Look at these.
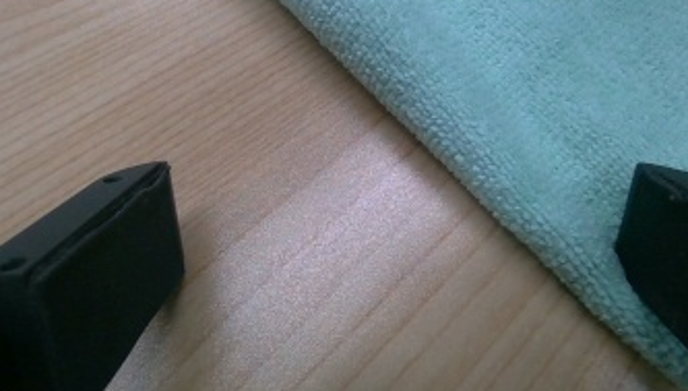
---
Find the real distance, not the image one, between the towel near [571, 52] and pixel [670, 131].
28 mm
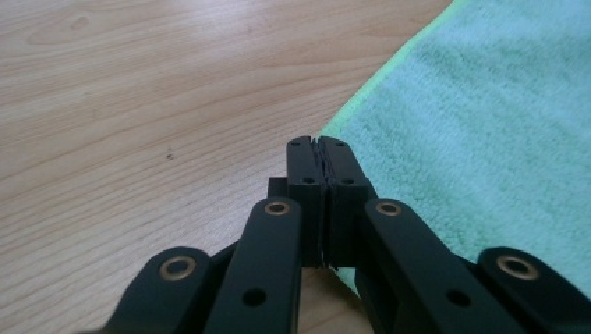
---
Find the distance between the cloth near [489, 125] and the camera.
132 mm
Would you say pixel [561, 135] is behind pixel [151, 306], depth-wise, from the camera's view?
yes
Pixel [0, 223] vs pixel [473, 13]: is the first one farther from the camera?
no
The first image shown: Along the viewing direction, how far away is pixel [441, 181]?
104 mm
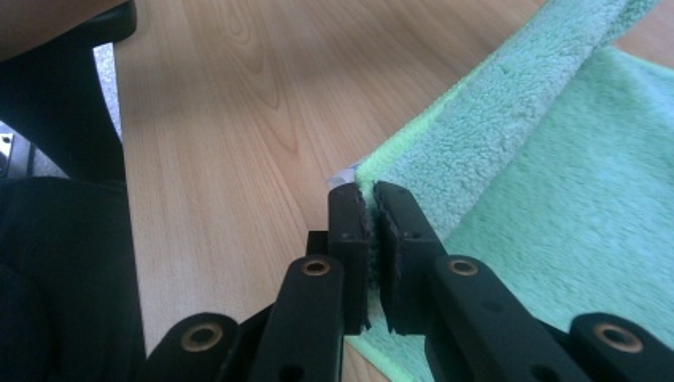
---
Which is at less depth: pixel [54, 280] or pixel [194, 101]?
pixel [54, 280]
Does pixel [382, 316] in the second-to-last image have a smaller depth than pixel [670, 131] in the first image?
yes
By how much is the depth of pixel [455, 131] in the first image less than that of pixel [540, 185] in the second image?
25 mm
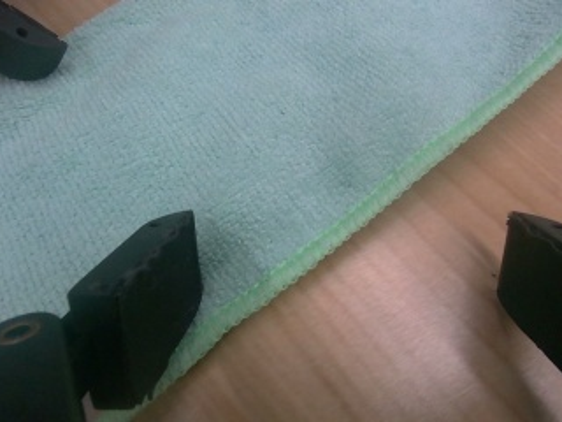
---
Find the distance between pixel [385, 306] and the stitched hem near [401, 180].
33 mm
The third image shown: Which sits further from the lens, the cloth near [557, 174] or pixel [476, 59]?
pixel [476, 59]
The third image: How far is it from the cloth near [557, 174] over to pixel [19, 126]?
434 mm
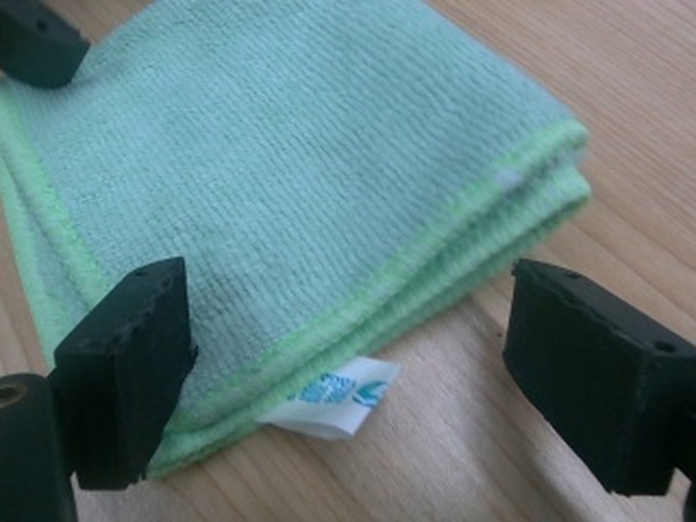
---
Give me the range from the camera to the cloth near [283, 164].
105 mm
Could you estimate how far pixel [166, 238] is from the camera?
98 mm
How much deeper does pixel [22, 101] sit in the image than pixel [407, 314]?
20 mm
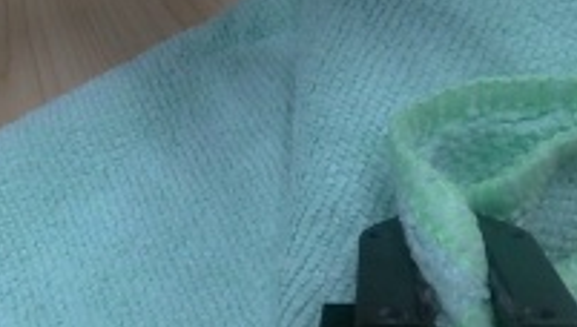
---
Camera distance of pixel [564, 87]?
91 mm
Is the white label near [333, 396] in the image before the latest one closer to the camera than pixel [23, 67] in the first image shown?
yes
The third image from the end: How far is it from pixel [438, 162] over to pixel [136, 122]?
87 mm
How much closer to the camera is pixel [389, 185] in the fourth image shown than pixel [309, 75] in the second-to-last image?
20 mm
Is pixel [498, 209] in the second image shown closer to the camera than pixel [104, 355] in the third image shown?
yes
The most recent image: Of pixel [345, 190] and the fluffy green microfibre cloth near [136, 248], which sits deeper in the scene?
the fluffy green microfibre cloth near [136, 248]
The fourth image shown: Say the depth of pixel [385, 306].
98 mm
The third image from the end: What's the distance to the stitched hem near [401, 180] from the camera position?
96 mm
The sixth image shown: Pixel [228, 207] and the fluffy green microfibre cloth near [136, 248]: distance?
21 mm
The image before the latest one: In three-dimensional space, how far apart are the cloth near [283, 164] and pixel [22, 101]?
76 mm
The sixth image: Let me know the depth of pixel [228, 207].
129 mm
